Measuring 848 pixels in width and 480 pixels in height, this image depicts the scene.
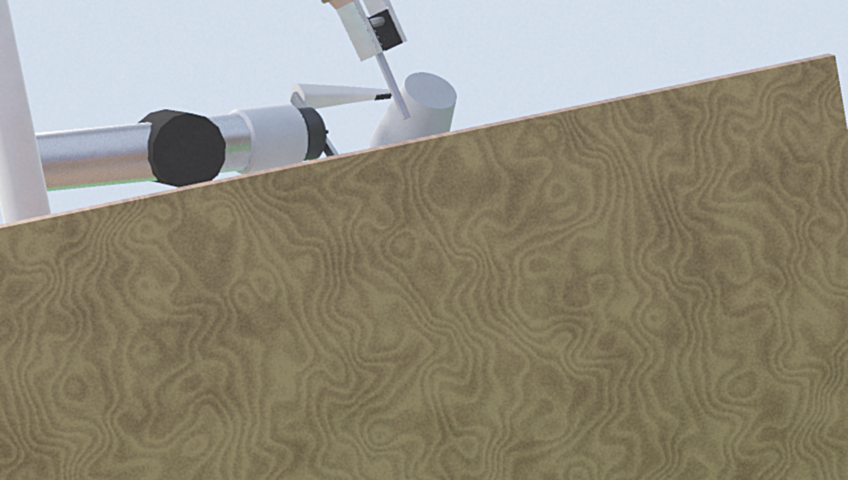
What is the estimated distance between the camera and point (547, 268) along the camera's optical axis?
2.552 metres

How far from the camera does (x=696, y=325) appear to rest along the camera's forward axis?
2.577 m

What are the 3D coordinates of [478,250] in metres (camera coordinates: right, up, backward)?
(0.043, -0.008, -2.541)

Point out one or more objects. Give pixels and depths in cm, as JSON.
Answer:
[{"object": "hex key", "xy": [389, 77], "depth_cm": 262.6}]

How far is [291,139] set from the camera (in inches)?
129.62

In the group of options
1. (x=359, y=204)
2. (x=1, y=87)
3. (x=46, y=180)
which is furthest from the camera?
(x=46, y=180)

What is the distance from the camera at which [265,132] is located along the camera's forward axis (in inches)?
129.01

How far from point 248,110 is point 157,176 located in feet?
0.419

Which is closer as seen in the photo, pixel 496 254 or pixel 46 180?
pixel 496 254

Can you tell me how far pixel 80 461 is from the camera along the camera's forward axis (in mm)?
2512

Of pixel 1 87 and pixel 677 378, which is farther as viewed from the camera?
pixel 1 87

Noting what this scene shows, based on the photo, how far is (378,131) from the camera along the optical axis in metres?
3.417

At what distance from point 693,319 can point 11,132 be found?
66.8 cm

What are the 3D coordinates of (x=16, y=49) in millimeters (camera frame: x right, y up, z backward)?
(-364, 170, -2863)

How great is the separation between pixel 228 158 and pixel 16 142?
1.425 feet

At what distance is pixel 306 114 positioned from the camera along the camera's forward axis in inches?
130.68

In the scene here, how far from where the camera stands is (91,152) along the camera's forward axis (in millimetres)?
3213

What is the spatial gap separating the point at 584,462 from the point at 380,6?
41.5 centimetres
